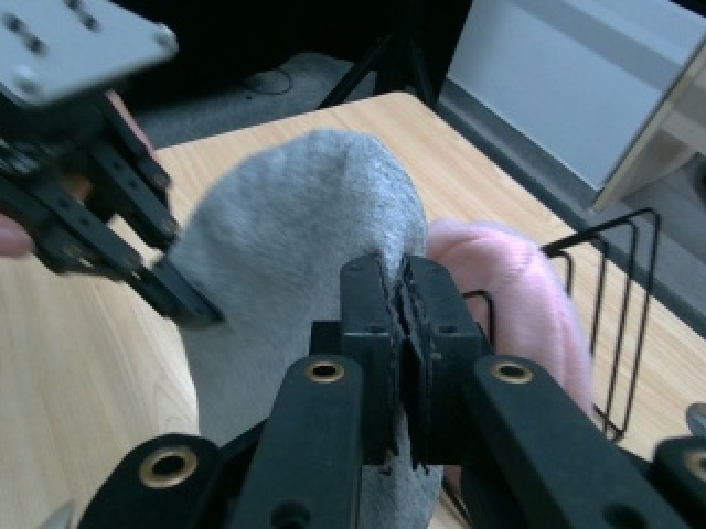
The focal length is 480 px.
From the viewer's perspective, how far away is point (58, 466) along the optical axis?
0.323 metres

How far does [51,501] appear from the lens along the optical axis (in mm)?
309

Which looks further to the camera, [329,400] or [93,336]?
[93,336]

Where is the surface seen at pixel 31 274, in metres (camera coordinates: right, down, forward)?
(-0.282, 0.009, 0.417)

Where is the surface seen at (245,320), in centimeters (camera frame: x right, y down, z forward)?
(-4.3, 2.3, 19.2)

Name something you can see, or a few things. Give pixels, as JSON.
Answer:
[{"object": "grey cloth", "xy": [292, 221]}]

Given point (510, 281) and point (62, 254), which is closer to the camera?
point (62, 254)

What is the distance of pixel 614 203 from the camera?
1.570m

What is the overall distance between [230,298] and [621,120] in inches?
58.52

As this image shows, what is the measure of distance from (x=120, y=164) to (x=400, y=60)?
1.514 metres

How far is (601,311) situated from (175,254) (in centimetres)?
43.1

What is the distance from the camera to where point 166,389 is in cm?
36.9

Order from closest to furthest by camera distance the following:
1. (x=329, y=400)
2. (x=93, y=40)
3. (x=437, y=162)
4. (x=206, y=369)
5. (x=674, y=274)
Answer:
(x=329, y=400) → (x=93, y=40) → (x=206, y=369) → (x=437, y=162) → (x=674, y=274)

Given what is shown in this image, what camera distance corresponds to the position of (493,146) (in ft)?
5.605

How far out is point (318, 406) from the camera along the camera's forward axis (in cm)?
6.2

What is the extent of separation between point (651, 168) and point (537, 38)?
565mm

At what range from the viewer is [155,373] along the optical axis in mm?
376

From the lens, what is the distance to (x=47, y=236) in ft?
0.591
